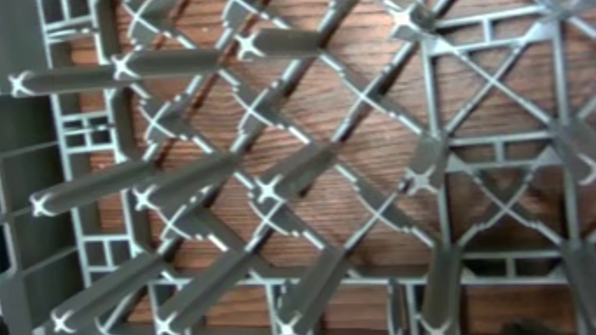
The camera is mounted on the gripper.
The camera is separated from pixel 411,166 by 24.8 cm.
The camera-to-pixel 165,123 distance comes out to 28.2 cm.
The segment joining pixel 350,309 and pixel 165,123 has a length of 13.7 cm.
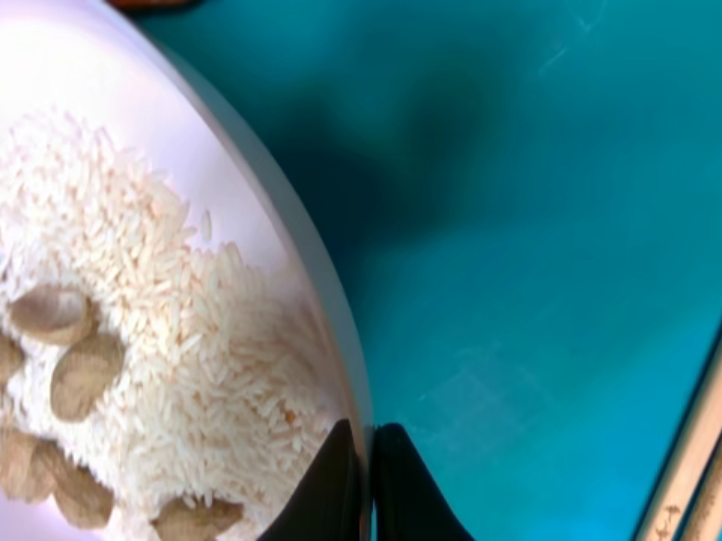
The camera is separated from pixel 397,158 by 12.3 cm.
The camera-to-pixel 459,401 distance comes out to 14.4 cm.
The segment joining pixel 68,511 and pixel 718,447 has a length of 18.5 cm.
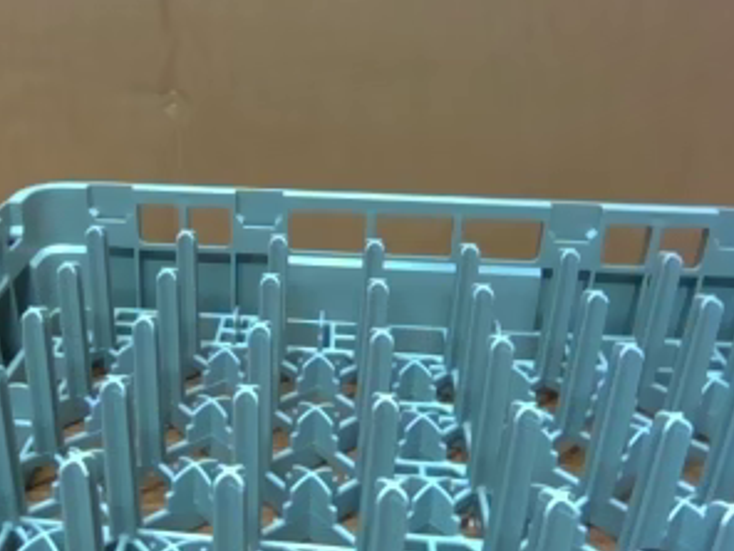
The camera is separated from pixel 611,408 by 37.3 cm.
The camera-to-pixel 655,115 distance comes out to 58.9 cm.
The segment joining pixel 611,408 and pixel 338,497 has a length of 12.7 cm.
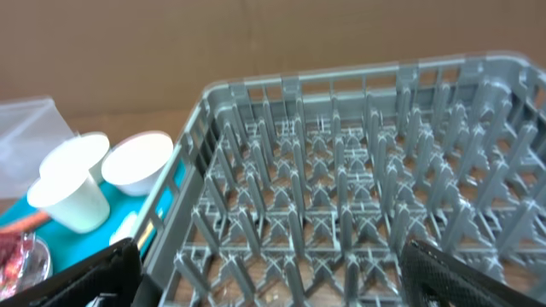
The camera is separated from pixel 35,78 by 68.7 cm.
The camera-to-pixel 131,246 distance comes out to 8.9 cm.
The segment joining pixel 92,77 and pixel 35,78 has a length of 16.5 cm.
